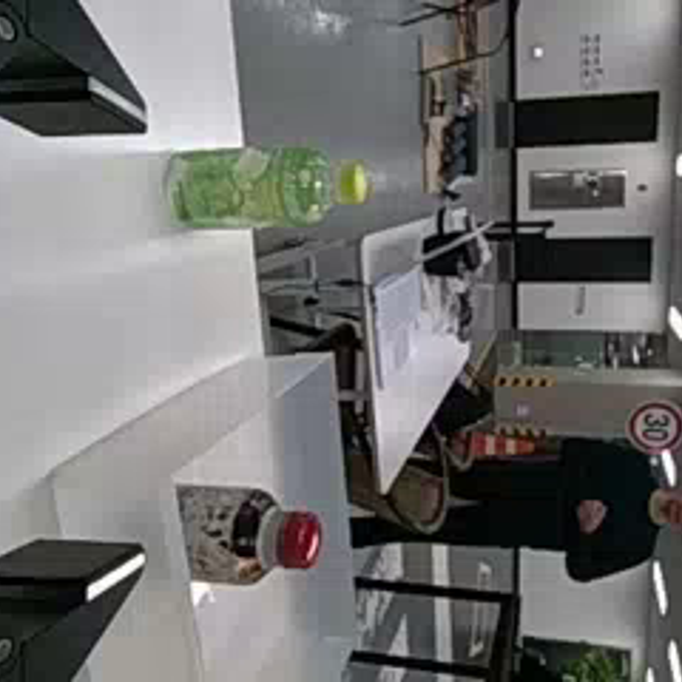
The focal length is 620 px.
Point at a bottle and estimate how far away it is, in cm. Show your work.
Position in the image: (237, 188)
Endpoints: (169, 187), (367, 187)
Span in the image = 367 - 169 = 198 px
Real span ≈ 15.6 cm
Depth = focal length * real span / span in the image = 620 * 15.6 / 198 = 48.8 cm
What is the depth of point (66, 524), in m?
0.38
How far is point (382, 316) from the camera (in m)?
1.34
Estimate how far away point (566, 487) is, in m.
2.40
